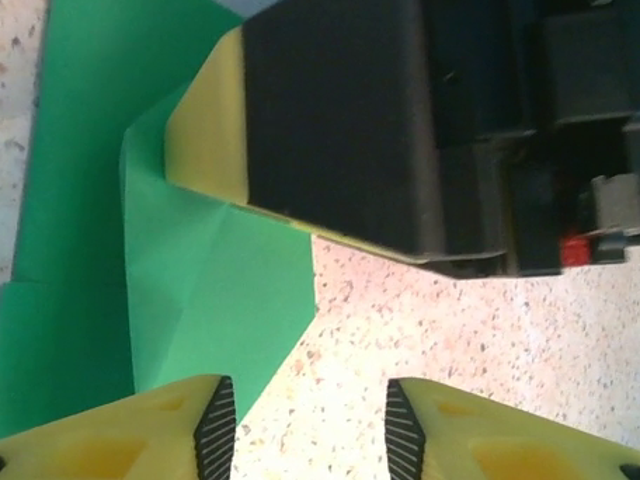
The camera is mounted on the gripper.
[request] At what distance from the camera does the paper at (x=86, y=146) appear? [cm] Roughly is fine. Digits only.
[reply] 14
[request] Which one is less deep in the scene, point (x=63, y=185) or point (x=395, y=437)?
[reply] point (x=395, y=437)
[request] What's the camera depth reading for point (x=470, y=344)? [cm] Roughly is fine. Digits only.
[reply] 25
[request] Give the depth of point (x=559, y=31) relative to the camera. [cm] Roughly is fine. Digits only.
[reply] 9
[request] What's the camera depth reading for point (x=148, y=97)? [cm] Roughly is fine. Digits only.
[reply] 16
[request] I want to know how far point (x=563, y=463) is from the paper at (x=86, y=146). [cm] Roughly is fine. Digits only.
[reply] 13
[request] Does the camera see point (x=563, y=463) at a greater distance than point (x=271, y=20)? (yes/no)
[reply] No
